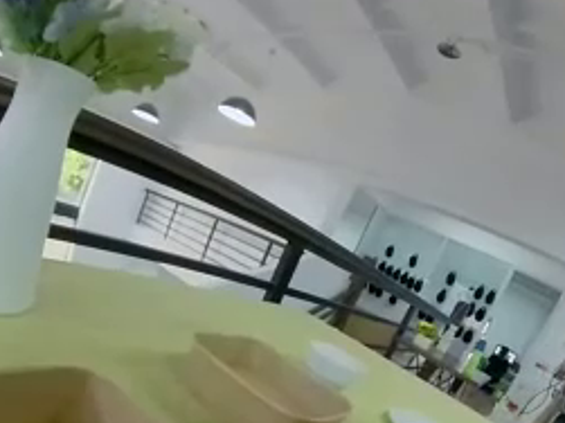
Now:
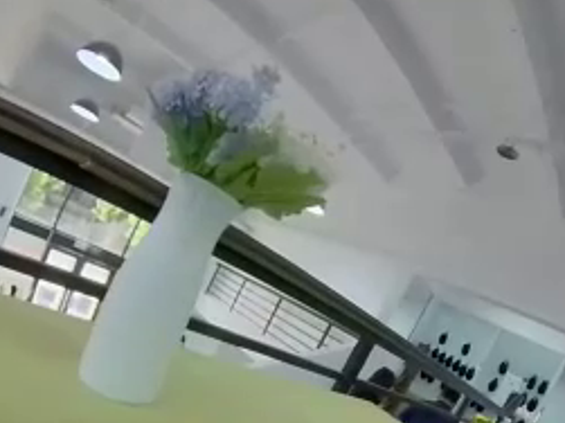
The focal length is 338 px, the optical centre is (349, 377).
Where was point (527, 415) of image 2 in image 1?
[476, 324]
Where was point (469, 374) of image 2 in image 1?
[417, 286]
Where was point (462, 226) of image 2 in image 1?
[404, 131]
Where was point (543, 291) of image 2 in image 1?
[489, 198]
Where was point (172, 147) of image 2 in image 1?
[10, 34]
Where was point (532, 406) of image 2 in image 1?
[480, 315]
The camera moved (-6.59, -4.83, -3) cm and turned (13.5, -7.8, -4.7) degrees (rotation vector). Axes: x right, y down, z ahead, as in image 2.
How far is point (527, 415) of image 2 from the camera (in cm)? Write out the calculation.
Same point in image 1: (476, 324)
Lens distortion: too large to triangulate
Estimated depth ≈ 474.4 cm
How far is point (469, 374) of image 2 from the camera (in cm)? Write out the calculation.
Same point in image 1: (417, 286)
Lens distortion: small
With the camera's turn undone = (417, 286) rotated by (-13.5, 7.8, 4.7) degrees = (468, 374)
Parallax in x = 468 - 469 = -1 px, too small to triangulate
Estimated depth ≈ 549.2 cm
